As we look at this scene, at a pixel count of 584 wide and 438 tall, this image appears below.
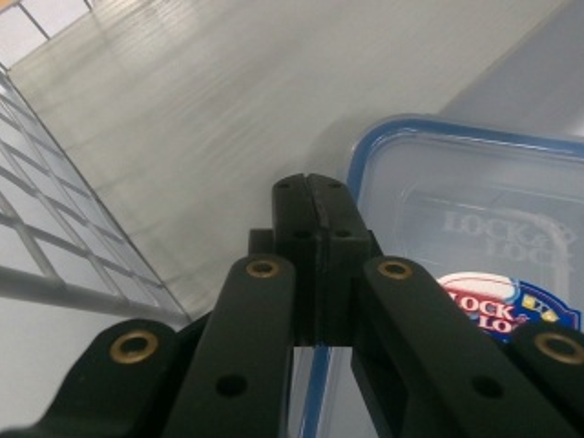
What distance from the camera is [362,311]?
0.080 m

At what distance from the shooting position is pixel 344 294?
0.087m

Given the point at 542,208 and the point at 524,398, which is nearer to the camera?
the point at 524,398

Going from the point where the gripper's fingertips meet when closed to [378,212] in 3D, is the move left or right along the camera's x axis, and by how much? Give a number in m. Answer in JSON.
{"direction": "right", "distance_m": 0.033}

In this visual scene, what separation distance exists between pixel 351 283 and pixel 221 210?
8.3cm

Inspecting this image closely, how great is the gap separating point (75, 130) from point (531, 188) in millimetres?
195

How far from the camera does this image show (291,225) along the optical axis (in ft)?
0.303

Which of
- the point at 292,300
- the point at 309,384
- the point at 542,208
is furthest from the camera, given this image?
the point at 542,208

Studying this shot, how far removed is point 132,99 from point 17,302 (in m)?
0.099

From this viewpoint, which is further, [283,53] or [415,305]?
[283,53]

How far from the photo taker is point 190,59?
0.594 ft

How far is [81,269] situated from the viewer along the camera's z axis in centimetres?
16.1

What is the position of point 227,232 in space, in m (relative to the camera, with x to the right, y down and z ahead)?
(-0.025, 0.005, 0.154)

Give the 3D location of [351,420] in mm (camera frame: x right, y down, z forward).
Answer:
(20, 70, 137)

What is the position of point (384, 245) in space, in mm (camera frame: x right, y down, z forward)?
(36, 10, 155)

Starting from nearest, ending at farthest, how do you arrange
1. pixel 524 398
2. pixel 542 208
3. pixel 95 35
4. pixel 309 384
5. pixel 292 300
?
1. pixel 524 398
2. pixel 292 300
3. pixel 309 384
4. pixel 542 208
5. pixel 95 35

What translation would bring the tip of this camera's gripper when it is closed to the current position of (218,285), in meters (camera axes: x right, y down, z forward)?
(-0.029, 0.029, 0.040)

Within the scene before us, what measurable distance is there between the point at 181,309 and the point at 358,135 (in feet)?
0.320

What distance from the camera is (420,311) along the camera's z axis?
2.61 inches

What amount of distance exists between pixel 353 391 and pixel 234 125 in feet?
0.375

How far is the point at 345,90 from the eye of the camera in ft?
0.556

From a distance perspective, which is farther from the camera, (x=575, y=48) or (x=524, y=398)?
(x=575, y=48)

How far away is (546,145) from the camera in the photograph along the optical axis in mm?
165

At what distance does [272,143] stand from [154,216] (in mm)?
57

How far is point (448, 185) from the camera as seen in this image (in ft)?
0.533

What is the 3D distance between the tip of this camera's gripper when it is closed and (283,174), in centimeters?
5.4

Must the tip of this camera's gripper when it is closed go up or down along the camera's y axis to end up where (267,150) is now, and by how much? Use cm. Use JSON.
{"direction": "up", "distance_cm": 2.4}
